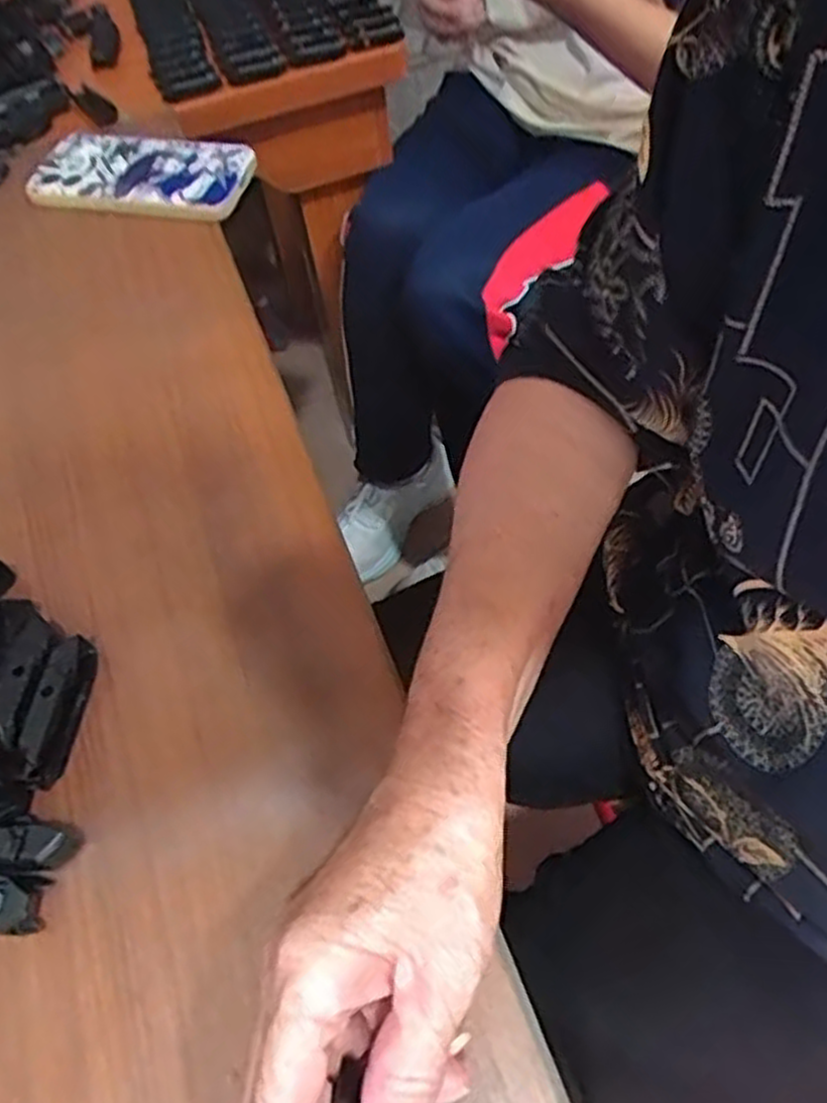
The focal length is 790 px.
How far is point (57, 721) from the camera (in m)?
0.349
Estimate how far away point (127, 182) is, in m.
0.583
